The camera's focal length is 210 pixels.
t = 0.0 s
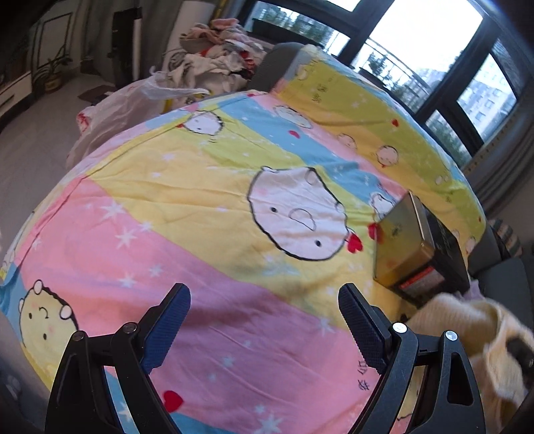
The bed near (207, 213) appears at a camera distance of 189 millimeters.
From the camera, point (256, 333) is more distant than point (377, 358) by 86 millimeters.
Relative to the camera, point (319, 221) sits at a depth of 255 millimeters.
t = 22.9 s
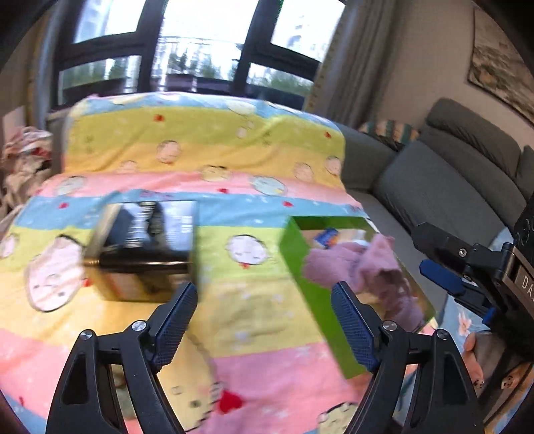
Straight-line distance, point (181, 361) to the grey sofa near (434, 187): 899 millimeters.
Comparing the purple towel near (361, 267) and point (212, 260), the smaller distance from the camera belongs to the purple towel near (361, 267).
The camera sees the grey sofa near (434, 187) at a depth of 581 millimeters.
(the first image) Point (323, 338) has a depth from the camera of 167 millimeters.
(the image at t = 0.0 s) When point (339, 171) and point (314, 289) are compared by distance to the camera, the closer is point (314, 289).
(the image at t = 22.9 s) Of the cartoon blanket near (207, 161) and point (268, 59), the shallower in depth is the cartoon blanket near (207, 161).
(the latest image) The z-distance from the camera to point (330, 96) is 959 millimeters.
